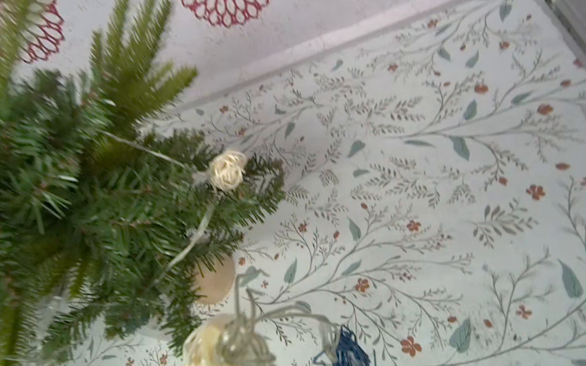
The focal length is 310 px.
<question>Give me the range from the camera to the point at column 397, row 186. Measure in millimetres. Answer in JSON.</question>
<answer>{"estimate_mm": 414}</answer>
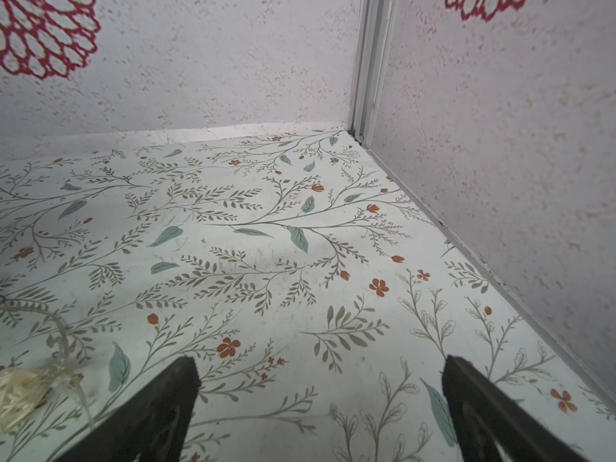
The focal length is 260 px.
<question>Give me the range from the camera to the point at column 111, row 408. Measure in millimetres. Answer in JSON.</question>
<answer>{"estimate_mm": 163}</answer>
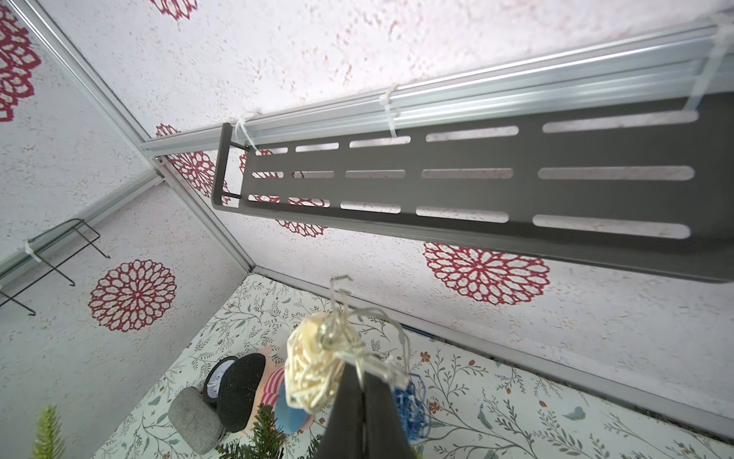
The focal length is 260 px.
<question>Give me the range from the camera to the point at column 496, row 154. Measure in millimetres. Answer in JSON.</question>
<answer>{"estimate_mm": 206}</answer>
